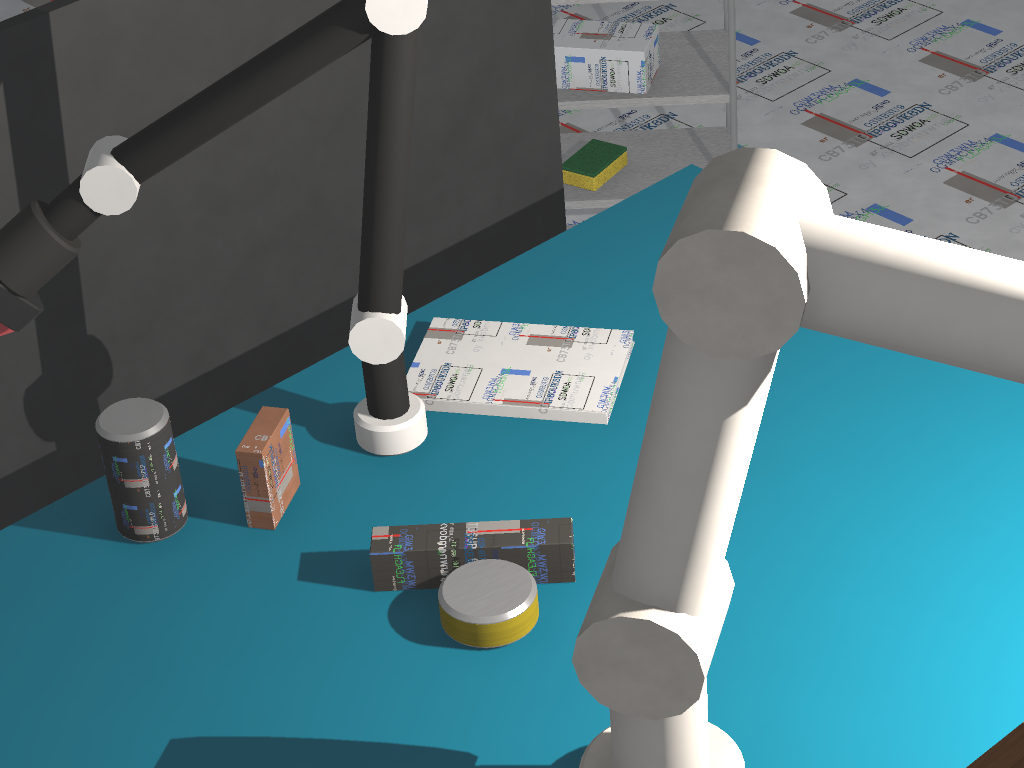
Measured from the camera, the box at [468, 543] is 199 cm away.
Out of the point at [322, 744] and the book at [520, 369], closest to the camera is the point at [322, 744].
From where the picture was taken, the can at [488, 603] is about 193 cm away.
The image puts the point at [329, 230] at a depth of 259 cm.
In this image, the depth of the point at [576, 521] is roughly 208 cm.
